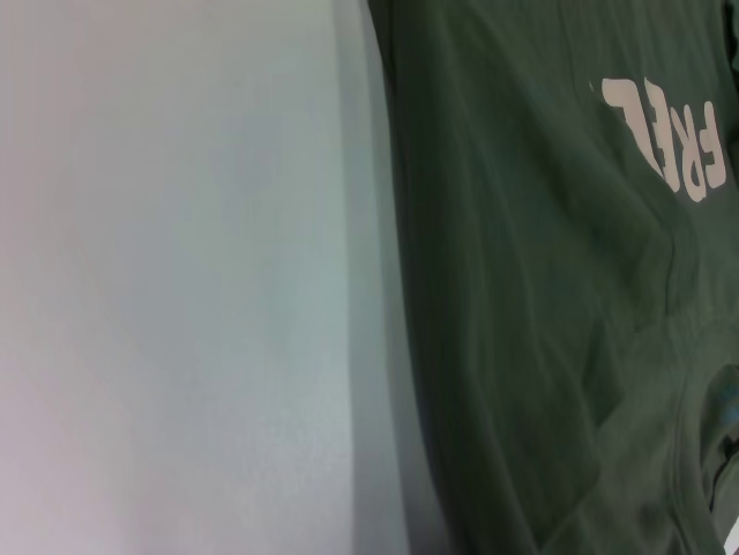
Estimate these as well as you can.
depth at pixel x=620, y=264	26 centimetres.
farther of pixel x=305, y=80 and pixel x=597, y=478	Pixel x=597, y=478.
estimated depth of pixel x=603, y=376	24 centimetres.
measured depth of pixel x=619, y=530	24 centimetres.
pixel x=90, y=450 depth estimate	12 centimetres.
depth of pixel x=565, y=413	21 centimetres.
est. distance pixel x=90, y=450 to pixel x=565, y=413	14 centimetres.
